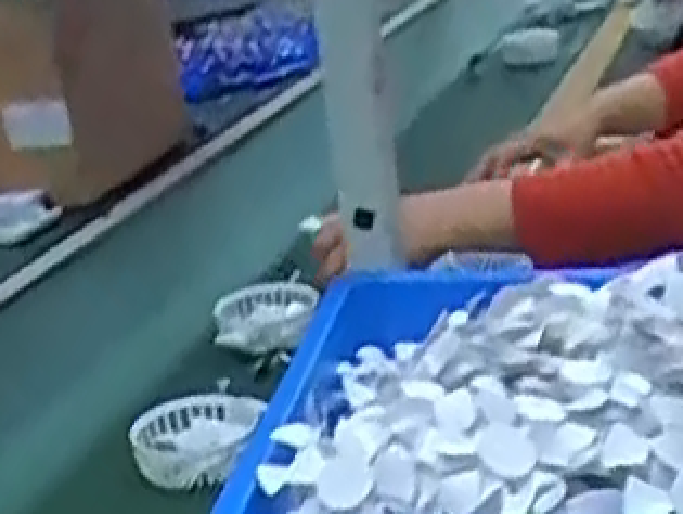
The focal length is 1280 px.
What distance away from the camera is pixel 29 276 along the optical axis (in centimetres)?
129.8

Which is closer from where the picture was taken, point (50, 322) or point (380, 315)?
point (380, 315)

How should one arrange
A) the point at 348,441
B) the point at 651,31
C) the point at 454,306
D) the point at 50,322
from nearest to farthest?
the point at 348,441, the point at 454,306, the point at 50,322, the point at 651,31

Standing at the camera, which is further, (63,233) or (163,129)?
(163,129)

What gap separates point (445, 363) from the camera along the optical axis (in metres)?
0.837

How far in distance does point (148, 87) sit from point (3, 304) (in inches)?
16.54

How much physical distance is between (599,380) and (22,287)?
71.1 cm

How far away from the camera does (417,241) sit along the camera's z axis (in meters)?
1.200

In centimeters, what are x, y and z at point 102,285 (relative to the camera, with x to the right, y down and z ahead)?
(-25.2, 3.0, 135.3)

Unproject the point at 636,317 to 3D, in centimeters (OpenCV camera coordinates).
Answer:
(18.0, 3.7, 78.4)

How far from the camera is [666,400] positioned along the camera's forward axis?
27.08 inches

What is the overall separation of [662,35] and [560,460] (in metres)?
1.339

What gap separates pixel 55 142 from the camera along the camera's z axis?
1.501 meters

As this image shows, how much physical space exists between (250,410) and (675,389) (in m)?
0.326

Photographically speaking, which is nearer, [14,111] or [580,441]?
[580,441]

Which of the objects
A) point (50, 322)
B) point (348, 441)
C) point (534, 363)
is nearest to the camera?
point (348, 441)

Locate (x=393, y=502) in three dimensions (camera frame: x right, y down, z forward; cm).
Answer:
(2.7, 12.9, 67.2)

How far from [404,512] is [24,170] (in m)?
1.006

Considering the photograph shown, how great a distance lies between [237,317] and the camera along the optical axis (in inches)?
43.67

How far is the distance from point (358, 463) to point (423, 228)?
0.520 metres

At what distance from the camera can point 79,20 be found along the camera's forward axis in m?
1.462

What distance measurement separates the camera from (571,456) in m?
0.708

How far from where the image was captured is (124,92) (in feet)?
5.115
